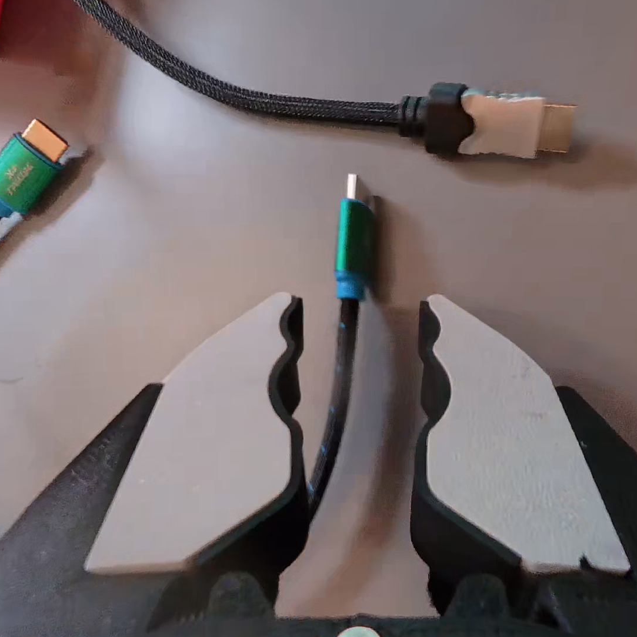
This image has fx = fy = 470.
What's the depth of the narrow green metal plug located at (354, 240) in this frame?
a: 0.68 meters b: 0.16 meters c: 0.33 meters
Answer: b
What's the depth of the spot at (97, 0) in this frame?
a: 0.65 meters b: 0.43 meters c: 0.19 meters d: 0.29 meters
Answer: c
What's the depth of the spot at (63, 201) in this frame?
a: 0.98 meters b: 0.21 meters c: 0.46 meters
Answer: b
